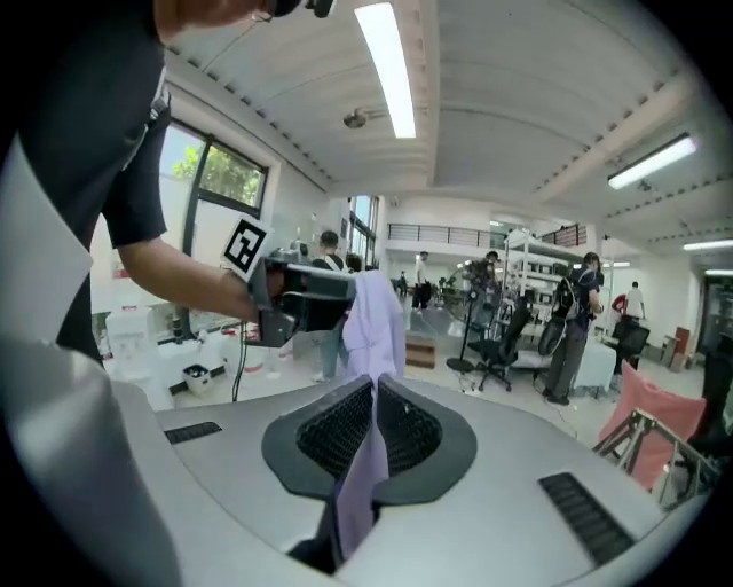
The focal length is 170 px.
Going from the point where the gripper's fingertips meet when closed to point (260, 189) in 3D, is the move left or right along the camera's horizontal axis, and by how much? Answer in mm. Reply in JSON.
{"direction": "left", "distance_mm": 1571}

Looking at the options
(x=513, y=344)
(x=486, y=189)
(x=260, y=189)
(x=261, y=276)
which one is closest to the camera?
(x=261, y=276)

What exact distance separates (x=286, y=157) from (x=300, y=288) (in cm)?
271.4

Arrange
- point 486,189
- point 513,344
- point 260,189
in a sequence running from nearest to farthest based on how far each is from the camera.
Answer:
point 513,344
point 260,189
point 486,189

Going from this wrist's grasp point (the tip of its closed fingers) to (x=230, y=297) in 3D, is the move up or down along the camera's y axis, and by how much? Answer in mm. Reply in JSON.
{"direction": "up", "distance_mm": 48}

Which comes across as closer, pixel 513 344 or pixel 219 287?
pixel 219 287

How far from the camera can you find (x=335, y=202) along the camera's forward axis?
336.0cm

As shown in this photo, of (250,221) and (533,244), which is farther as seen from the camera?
(533,244)

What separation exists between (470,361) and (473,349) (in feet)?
1.747

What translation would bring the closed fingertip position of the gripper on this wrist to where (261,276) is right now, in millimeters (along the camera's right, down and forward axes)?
(-112, -71, 54)

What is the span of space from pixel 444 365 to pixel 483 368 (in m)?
0.552

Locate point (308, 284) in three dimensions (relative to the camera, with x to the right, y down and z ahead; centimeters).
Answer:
(-7.2, -1.0, 17.9)

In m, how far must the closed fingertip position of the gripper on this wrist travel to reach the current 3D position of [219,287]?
0.212

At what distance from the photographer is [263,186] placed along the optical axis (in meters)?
1.891

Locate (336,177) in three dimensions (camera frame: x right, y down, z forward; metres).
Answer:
(-0.719, -2.115, 2.741)

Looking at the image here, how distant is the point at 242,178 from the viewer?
1.666 meters

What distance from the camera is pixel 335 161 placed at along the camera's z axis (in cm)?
225.5

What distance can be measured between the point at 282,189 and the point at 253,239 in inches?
99.51

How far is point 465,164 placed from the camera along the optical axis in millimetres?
1948

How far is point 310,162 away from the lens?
225.3 cm

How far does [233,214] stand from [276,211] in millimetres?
550

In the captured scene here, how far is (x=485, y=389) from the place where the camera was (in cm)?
167.7

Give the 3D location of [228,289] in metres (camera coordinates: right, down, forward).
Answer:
(-0.182, -0.005, 0.176)

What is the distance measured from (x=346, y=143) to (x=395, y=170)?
0.917 metres

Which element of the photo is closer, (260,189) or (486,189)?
(260,189)

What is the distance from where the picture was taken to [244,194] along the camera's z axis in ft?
5.810

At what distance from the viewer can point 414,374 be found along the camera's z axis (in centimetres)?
204.9
